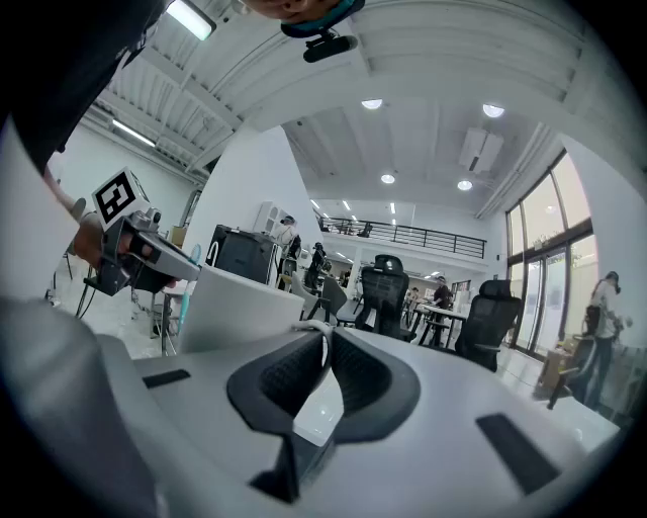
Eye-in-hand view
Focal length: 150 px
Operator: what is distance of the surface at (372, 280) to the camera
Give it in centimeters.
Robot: 137.6 cm
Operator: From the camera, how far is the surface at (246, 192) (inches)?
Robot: 100.3 in
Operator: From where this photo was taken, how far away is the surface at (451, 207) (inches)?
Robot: 189.9 in
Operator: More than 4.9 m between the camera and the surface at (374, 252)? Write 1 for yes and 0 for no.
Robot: 1
